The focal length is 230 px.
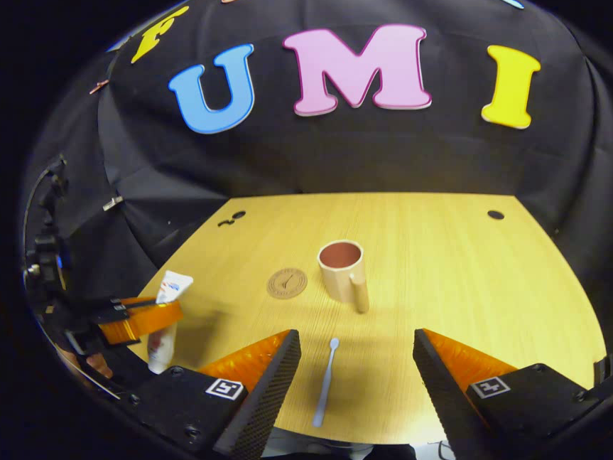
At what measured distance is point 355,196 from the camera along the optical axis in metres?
0.71

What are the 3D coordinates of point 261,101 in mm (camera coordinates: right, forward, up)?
(-145, 537, 399)

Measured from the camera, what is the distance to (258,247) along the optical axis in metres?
0.60

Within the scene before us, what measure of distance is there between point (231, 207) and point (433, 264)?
28.46 inches

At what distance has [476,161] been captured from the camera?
478 millimetres

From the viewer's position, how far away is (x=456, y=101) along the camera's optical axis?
1.264 ft

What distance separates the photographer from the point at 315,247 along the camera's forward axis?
21.16 inches

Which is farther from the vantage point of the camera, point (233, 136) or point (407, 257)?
point (233, 136)

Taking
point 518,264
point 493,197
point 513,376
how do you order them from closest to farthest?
point 513,376 < point 518,264 < point 493,197

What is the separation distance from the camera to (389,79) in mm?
409

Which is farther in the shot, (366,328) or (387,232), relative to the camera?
(387,232)

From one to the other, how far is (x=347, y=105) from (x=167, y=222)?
0.93 metres

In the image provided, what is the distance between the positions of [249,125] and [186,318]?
593 millimetres

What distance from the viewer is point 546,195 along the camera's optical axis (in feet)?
1.38

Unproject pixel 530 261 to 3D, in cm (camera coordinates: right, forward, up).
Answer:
(47.2, 31.1, -7.7)

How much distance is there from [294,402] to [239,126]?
0.75 metres

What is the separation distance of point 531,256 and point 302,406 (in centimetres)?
56.4

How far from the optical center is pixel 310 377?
0.27 metres

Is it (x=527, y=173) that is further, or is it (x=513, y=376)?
(x=527, y=173)

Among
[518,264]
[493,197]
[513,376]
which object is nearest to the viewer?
[513,376]

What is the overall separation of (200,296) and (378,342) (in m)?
0.40

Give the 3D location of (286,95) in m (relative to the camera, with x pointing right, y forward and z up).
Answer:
(-0.072, 0.510, 0.398)

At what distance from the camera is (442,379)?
0.07 meters
